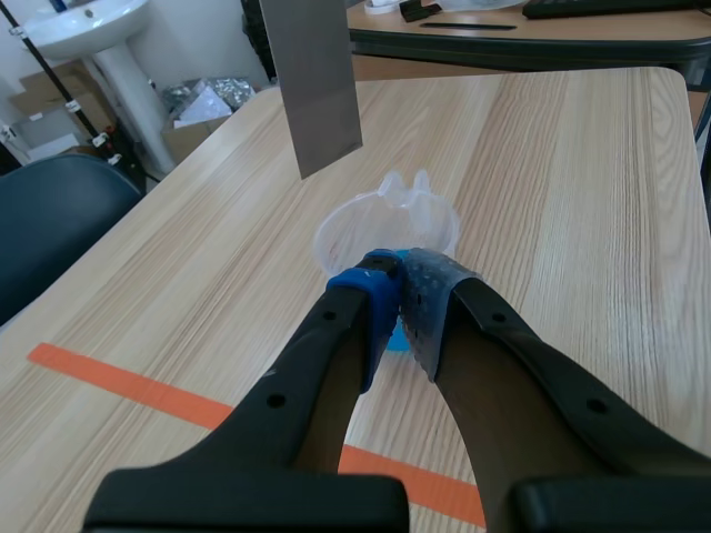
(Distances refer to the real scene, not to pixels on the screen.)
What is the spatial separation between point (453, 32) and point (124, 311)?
62.9cm

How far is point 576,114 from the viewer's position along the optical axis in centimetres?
48.2

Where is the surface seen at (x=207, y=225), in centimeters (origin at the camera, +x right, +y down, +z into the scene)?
(-16.9, -5.4, 48.5)

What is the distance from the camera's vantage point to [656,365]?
0.27 meters

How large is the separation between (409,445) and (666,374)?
0.16 meters

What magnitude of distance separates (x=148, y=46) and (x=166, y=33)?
110 millimetres

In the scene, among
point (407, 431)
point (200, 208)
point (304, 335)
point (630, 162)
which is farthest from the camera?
point (200, 208)

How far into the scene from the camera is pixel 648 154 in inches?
16.08

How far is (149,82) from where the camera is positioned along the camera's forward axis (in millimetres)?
2209

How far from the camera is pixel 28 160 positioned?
1.74 meters

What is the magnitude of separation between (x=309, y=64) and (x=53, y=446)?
0.33 meters

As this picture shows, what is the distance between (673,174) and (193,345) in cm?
44.1

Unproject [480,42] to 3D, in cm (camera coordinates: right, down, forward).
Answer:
(18.2, -34.8, 65.0)

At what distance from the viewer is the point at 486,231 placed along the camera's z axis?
1.258ft

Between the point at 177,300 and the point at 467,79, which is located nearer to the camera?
the point at 177,300

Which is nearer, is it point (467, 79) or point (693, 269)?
point (693, 269)

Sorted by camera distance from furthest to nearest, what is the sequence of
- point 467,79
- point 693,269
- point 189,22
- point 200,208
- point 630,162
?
point 189,22
point 467,79
point 200,208
point 630,162
point 693,269

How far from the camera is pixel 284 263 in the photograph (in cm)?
41.2

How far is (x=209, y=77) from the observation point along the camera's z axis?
2333 mm

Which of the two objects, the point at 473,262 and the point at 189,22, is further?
the point at 189,22

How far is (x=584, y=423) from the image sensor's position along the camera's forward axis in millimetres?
57

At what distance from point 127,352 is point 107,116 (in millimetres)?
2238

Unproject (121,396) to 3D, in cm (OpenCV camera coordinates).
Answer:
(-18.7, 9.7, 34.1)
